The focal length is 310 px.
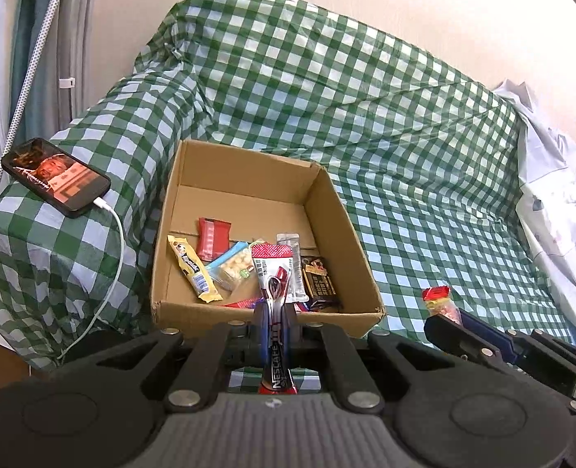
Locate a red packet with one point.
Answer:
(212,237)

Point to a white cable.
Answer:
[121,249]

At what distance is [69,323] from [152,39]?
808mm

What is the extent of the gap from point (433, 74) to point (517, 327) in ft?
2.548

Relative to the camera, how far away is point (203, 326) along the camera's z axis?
30.8 cm

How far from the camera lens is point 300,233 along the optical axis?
58.1 centimetres

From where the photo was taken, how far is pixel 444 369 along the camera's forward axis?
6.7 cm

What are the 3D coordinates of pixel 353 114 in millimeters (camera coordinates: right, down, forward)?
(188, -339, 812)

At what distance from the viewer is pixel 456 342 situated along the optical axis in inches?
5.95

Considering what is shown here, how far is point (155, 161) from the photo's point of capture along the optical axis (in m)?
0.458

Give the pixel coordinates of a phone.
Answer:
[56, 181]

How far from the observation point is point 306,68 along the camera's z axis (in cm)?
74.4

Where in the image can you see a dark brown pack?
(320, 283)

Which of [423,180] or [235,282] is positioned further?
[423,180]

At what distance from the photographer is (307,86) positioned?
2.519 ft

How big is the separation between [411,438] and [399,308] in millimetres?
558

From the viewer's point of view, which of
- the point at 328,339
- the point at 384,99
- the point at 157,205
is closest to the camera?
the point at 328,339

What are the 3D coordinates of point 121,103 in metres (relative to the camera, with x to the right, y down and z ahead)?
(-0.305, -0.242, 0.465)

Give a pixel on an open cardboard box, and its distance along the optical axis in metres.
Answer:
[336,215], 0.529 metres

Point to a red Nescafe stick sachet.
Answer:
(274, 260)

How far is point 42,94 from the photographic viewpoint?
0.591 metres

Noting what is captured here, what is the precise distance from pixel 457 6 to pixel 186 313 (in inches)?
47.45

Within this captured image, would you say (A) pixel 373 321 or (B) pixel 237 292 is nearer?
(A) pixel 373 321
